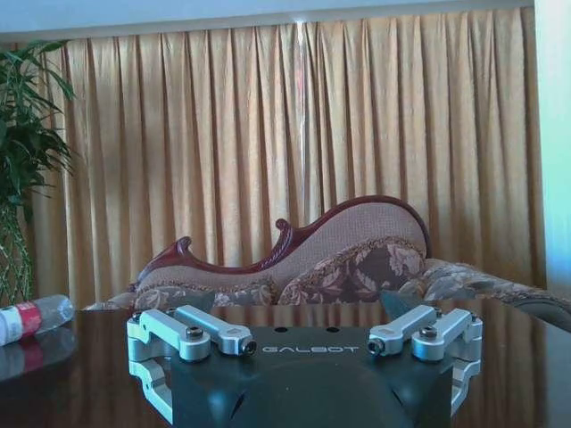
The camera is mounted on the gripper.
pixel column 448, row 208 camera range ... 249.6 cm
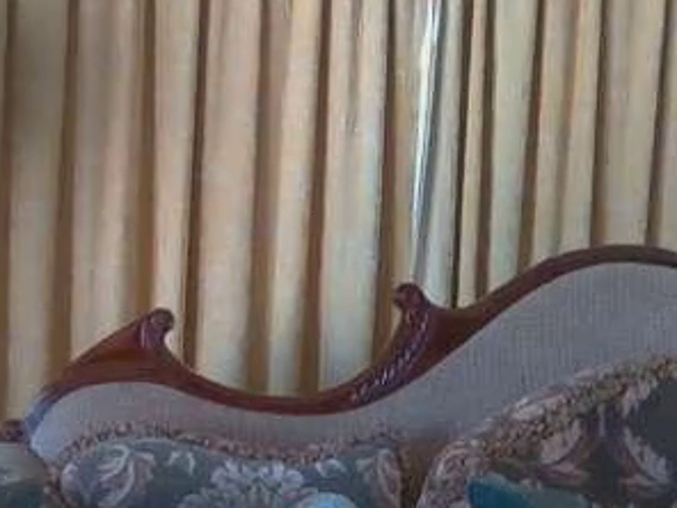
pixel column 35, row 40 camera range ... 243.5 cm
